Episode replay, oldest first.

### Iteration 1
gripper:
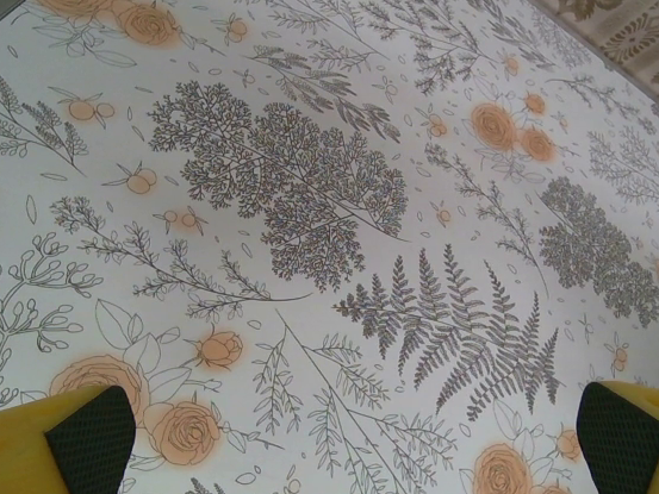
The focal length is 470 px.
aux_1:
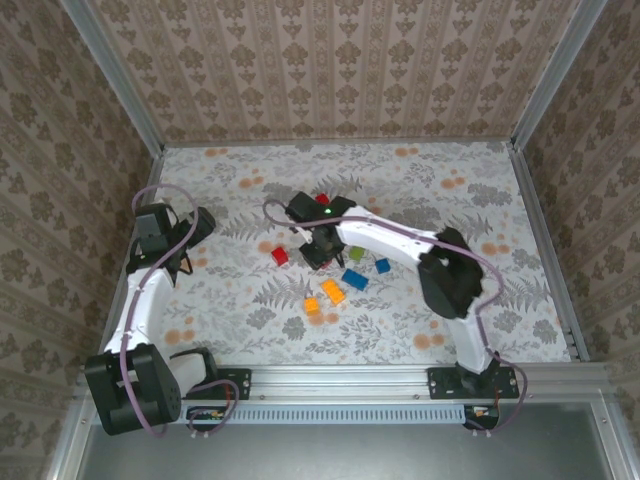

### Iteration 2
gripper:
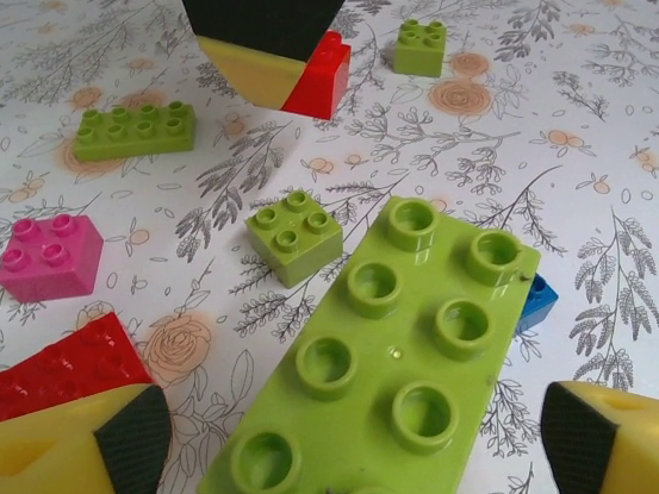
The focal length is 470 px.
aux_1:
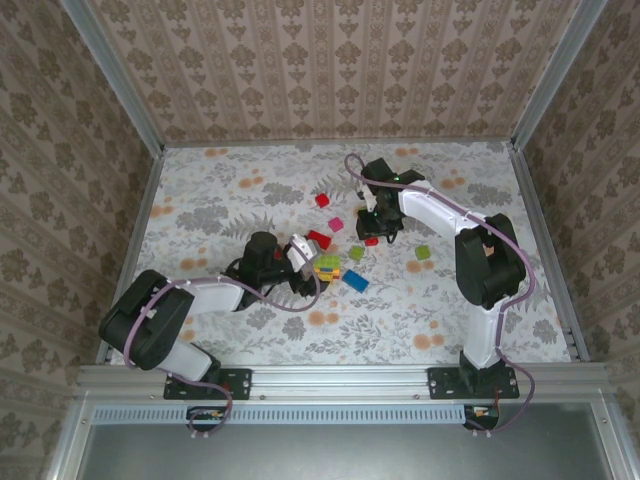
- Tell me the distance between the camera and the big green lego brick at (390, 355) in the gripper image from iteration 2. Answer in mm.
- roughly 101 mm

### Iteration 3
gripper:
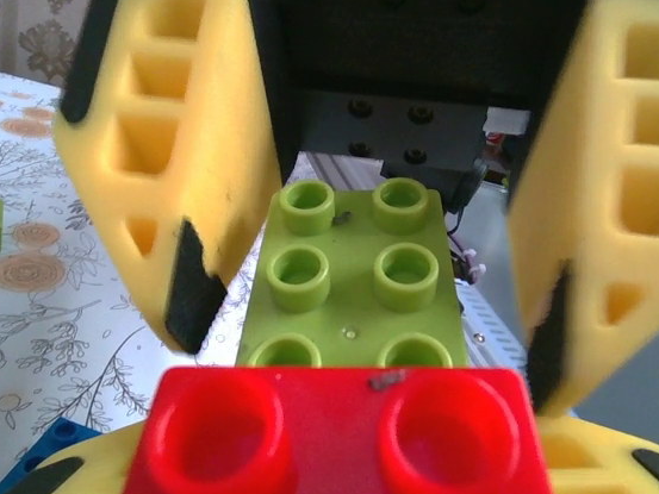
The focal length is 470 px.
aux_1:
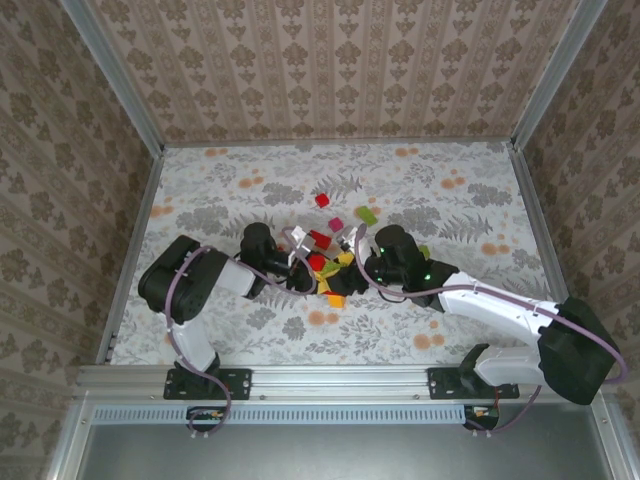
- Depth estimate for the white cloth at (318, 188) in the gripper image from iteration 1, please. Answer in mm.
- roughly 273 mm
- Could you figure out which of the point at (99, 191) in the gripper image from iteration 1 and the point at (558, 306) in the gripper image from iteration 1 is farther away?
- the point at (558, 306) in the gripper image from iteration 1
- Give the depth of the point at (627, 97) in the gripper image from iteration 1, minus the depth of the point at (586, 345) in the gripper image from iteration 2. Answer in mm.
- 229 mm
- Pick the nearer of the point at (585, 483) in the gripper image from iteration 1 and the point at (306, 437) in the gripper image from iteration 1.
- the point at (306, 437) in the gripper image from iteration 1
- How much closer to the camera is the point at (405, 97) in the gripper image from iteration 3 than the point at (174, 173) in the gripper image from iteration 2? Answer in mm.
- 140 mm
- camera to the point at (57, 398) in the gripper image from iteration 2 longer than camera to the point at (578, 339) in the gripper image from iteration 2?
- no
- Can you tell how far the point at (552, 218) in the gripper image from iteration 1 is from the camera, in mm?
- roughly 334 mm
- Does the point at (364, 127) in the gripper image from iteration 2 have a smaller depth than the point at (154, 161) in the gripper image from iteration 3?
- no
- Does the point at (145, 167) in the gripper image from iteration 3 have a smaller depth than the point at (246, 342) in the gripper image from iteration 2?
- yes
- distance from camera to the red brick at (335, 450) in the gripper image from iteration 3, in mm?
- roughly 51 mm
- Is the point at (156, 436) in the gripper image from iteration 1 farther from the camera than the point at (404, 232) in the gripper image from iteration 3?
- yes
